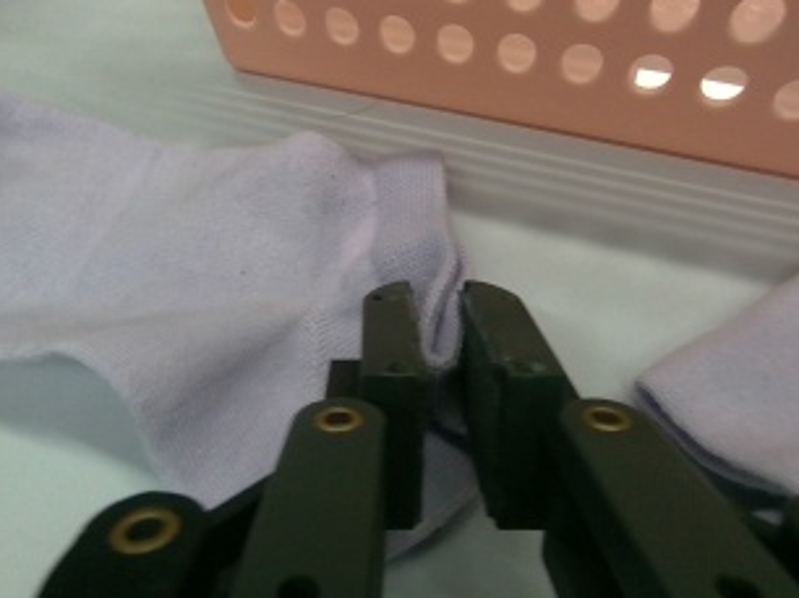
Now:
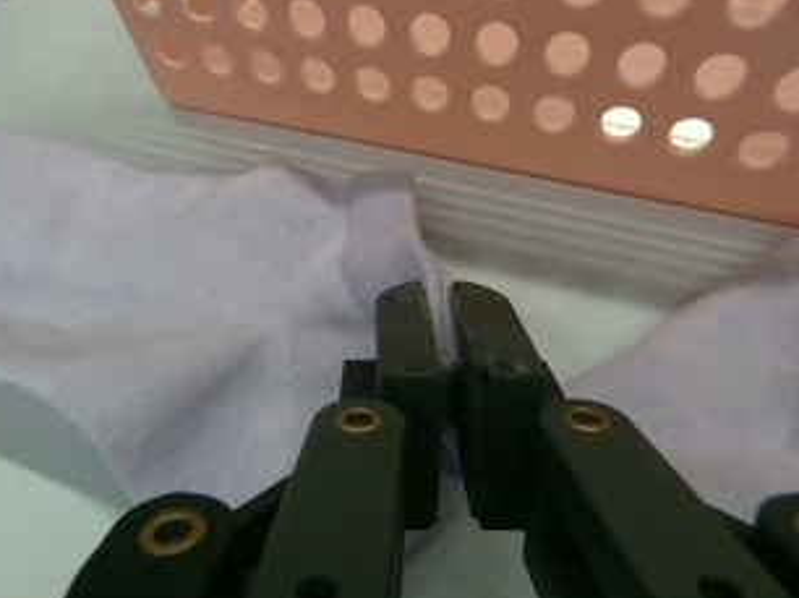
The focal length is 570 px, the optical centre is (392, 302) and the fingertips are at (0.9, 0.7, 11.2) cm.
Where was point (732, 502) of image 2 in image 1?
out of view
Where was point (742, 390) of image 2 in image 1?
out of view
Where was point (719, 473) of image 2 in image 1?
out of view
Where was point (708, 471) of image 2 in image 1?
out of view
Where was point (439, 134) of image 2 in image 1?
[492, 94]
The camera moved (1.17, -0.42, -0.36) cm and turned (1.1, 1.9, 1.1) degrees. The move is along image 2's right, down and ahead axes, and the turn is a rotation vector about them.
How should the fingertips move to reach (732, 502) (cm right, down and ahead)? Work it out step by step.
Same point in image 1: out of view, so can't triangulate
Depth by eye ≈ 7.9 cm
Right of the camera = (x - centre x) * depth / focal length = (732 - 392) * 7.9 / 570 = 4.7 cm
Down from the camera = (y - centre y) * depth / focal length = (502 - 302) * 7.9 / 570 = 2.8 cm
Offset = (right, down, depth) - fingertips = (4.7, 2.8, 7.9) - (0.9, 0.7, 11.2) = (3.8, 2.1, -3.3) cm
Between the fingers? maybe
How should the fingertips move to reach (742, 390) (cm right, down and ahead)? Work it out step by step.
Same point in image 1: out of view, so can't triangulate
Depth by eye ≈ 8.8 cm
Right of the camera = (x - centre x) * depth / focal length = (742 - 392) * 8.8 / 570 = 5.4 cm
Down from the camera = (y - centre y) * depth / focal length = (390 - 302) * 8.8 / 570 = 1.4 cm
Offset = (right, down, depth) - fingertips = (5.4, 1.4, 8.8) - (0.9, 0.7, 11.2) = (4.5, 0.7, -2.4) cm
Between the fingers? maybe
